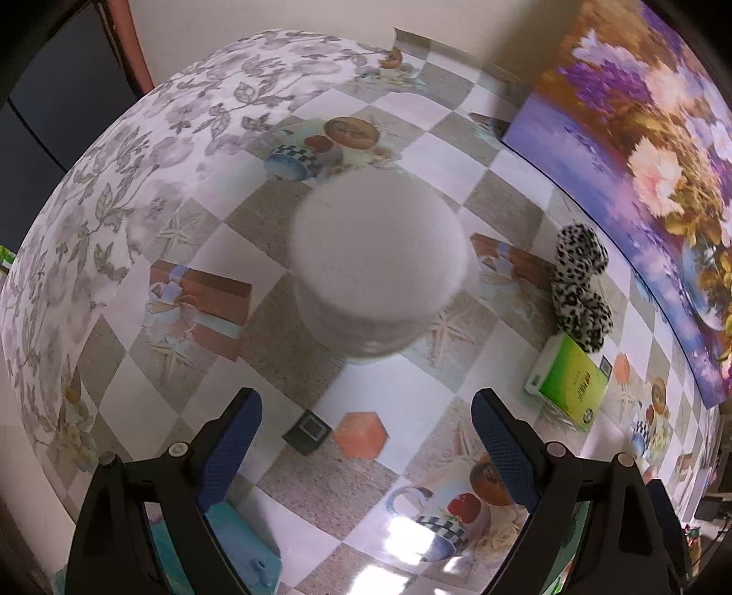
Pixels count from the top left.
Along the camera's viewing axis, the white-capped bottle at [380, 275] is 7.1 cm out.
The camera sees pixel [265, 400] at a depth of 15.6 cm.
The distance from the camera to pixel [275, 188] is 19.2 cm.
